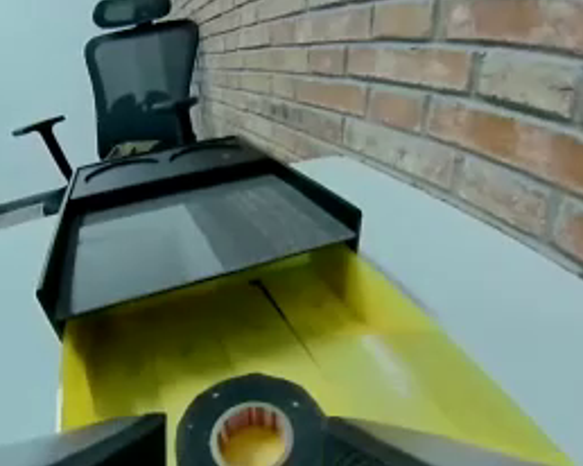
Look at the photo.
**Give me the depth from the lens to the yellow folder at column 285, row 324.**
The yellow folder at column 285, row 324 sits about 23.2 centimeters away.

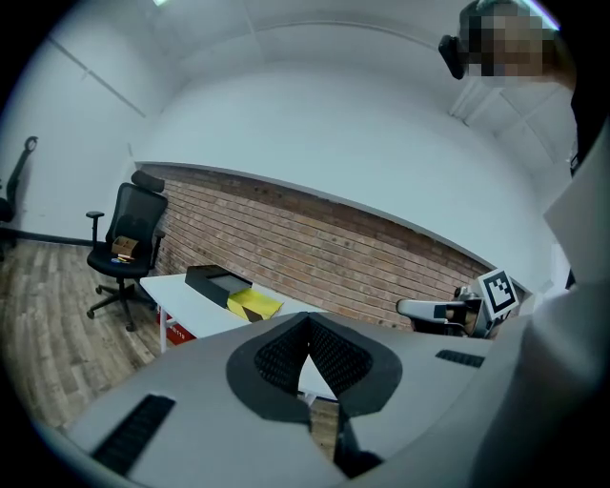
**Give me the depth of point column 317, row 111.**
Point column 317, row 111 sits about 84.0 centimeters away.

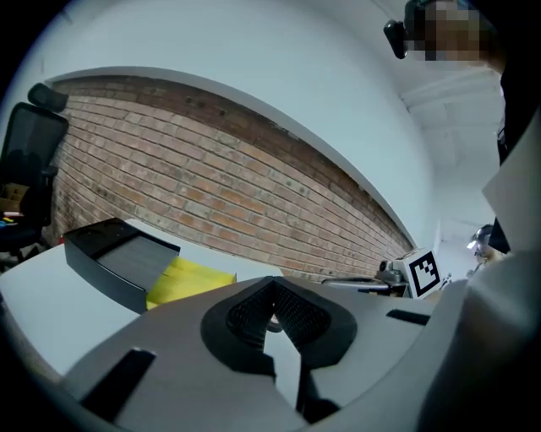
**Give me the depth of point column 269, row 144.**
Point column 269, row 144 sits about 57.8 centimeters away.

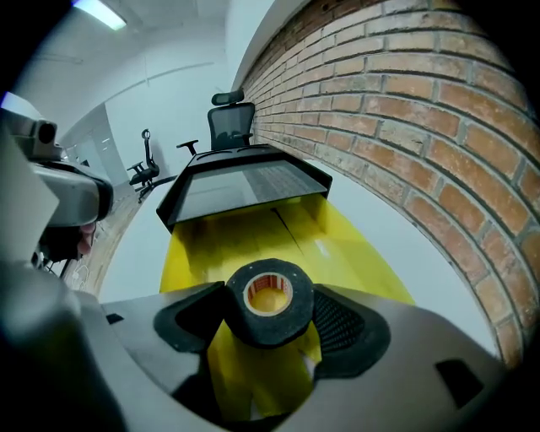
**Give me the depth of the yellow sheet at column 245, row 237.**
The yellow sheet at column 245, row 237 sits about 17.0 centimeters away.

